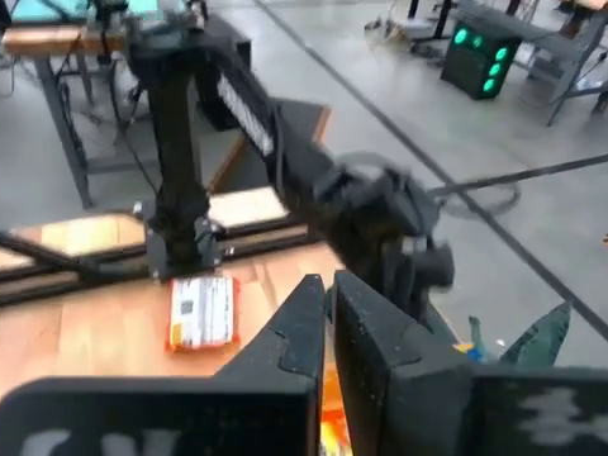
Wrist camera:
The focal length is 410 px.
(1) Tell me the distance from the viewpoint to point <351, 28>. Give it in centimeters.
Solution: 427.7 centimeters
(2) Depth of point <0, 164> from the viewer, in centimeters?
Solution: 220.3 centimeters
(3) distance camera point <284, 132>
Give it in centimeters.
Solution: 44.5 centimeters
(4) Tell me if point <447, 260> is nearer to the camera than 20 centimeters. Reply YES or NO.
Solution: NO
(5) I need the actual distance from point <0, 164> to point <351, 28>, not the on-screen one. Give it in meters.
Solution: 3.474 meters
